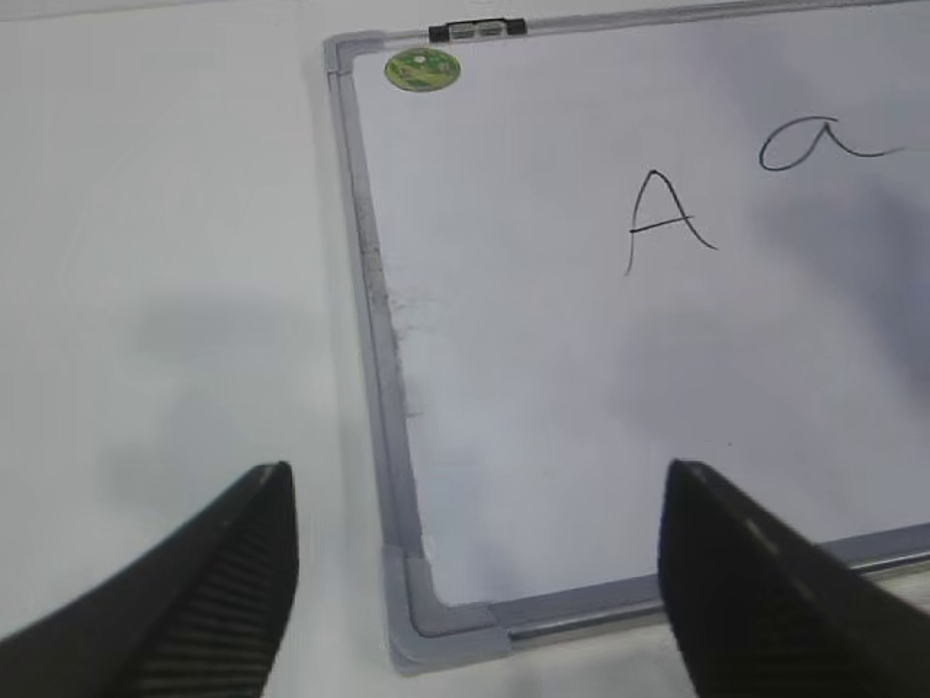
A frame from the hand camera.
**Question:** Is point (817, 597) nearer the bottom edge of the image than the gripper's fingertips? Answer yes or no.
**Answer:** Yes.

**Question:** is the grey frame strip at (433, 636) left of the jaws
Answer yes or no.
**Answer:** yes

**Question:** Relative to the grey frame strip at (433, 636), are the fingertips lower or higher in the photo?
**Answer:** Higher.

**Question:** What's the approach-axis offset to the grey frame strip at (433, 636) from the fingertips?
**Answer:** Approx. 11.9 centimetres.

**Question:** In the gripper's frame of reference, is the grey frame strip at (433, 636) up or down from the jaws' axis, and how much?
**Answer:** Down by 14.3 centimetres.

